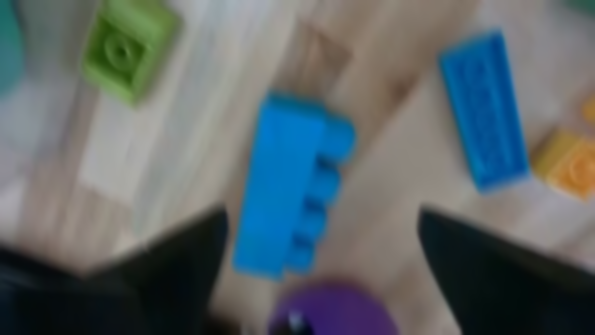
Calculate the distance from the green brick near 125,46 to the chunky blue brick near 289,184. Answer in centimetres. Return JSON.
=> {"answer_cm": 11.9}
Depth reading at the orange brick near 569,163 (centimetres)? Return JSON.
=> {"answer_cm": 18.4}
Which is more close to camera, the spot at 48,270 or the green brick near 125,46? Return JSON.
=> {"answer": "green brick near 125,46"}
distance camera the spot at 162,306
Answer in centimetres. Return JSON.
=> {"answer_cm": 6.5}
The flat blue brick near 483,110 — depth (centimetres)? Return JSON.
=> {"answer_cm": 17.9}
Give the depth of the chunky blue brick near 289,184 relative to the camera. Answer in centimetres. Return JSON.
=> {"answer_cm": 18.6}
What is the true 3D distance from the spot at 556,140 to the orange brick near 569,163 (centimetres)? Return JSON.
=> {"answer_cm": 1.7}
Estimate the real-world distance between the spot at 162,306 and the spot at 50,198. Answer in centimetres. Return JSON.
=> {"answer_cm": 24.5}
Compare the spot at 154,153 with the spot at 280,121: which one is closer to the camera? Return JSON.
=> {"answer": "spot at 280,121"}
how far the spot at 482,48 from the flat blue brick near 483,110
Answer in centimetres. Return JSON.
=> {"answer_cm": 3.6}
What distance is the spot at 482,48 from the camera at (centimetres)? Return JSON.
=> {"answer_cm": 16.4}
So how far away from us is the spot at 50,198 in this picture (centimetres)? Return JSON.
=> {"answer_cm": 24.0}
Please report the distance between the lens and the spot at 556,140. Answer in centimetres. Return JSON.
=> {"answer_cm": 19.3}
